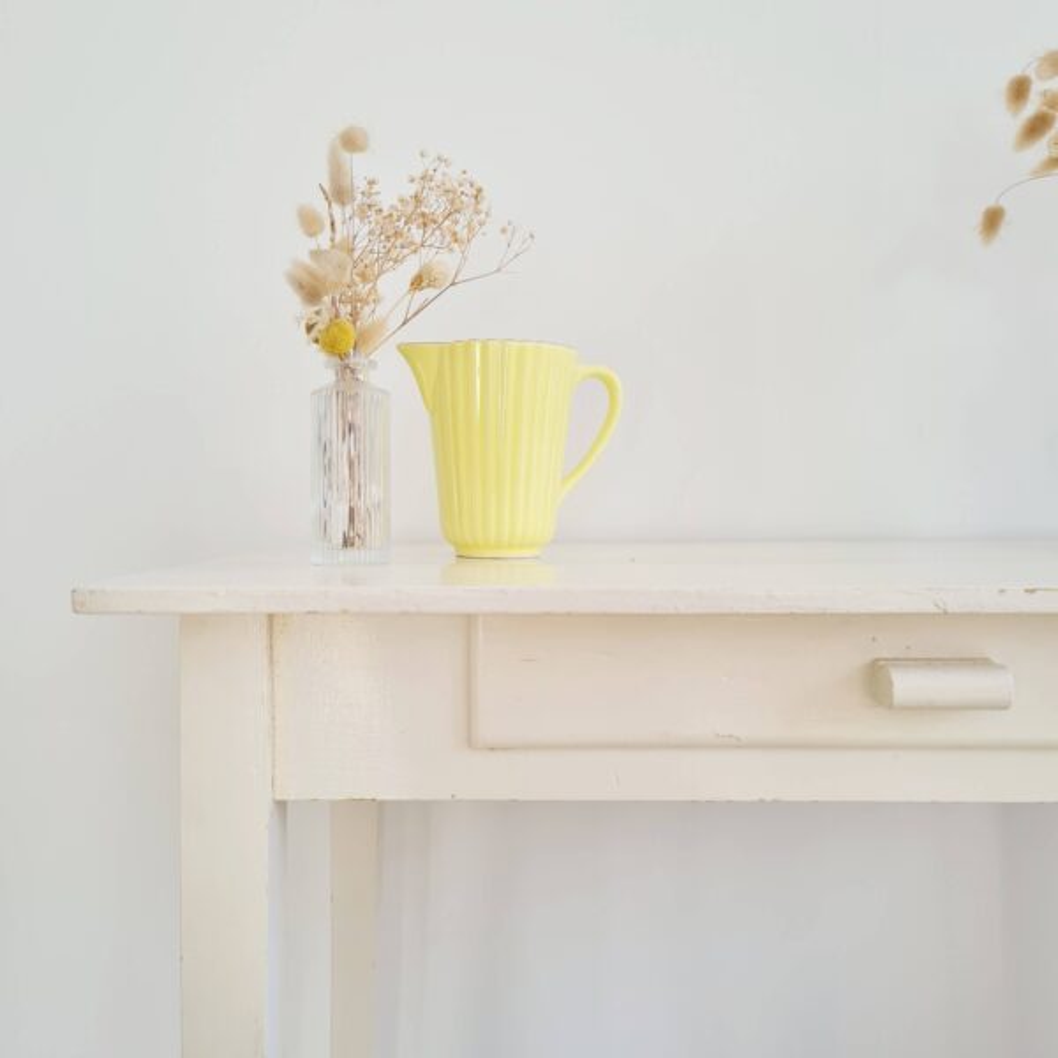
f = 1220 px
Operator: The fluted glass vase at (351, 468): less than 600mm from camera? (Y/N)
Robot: N.
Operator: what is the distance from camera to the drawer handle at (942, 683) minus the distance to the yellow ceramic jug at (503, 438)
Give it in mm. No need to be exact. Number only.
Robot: -159
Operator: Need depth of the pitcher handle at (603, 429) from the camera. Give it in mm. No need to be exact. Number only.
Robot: 915
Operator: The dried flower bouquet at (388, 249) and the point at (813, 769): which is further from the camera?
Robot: dried flower bouquet at (388, 249)
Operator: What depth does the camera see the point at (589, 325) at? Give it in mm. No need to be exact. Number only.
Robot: 1088
